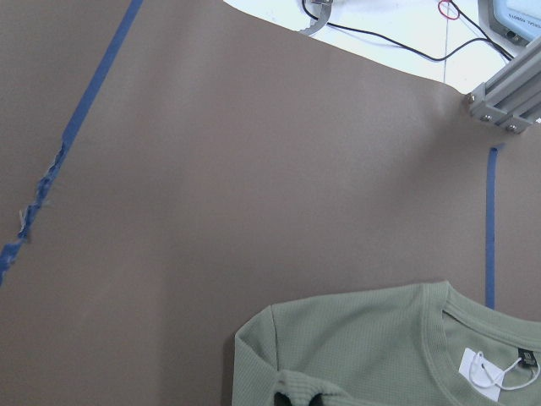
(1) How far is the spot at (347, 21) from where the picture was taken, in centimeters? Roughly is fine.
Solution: It's 59 centimeters away.
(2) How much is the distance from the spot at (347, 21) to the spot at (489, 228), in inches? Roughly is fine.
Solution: It's about 15 inches.
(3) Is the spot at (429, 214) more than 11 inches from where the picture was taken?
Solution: Yes.
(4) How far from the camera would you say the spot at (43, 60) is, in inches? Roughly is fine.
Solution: 13 inches, roughly.
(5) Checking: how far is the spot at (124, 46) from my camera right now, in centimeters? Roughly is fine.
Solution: I'd say 36 centimeters.
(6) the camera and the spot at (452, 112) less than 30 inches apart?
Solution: Yes.
